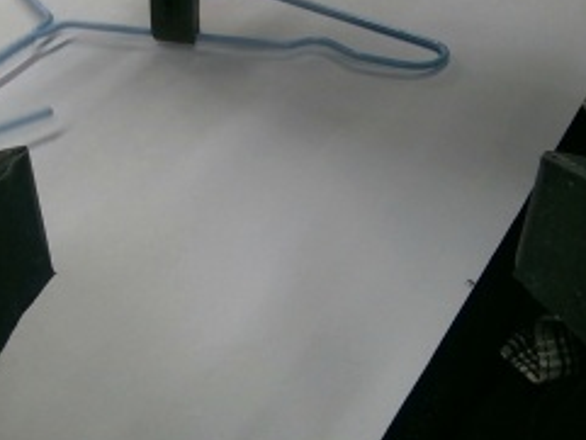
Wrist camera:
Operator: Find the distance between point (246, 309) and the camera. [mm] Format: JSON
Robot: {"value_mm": 197}
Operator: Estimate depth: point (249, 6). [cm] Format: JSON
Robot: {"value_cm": 32.0}
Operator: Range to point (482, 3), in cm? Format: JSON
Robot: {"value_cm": 33.5}
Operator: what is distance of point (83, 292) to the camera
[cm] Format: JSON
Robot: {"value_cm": 19.6}
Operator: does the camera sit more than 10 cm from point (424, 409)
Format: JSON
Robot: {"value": true}
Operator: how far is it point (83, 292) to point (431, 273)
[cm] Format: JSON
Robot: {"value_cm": 13.6}
